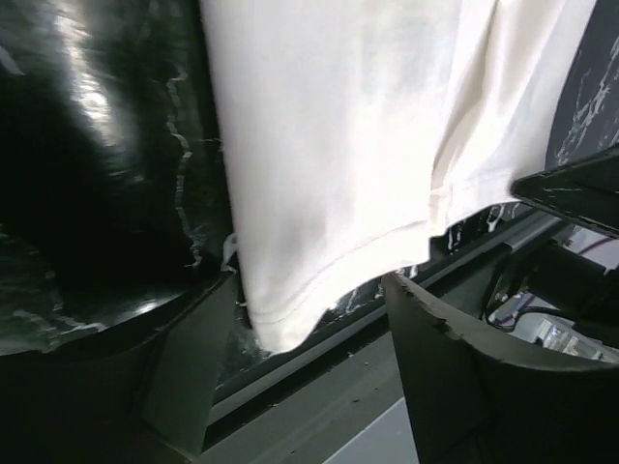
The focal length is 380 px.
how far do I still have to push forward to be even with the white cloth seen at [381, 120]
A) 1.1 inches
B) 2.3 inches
B
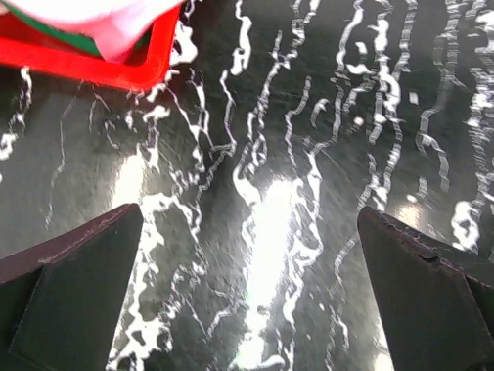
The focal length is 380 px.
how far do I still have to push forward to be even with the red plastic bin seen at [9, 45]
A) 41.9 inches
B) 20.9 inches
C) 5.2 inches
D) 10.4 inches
C
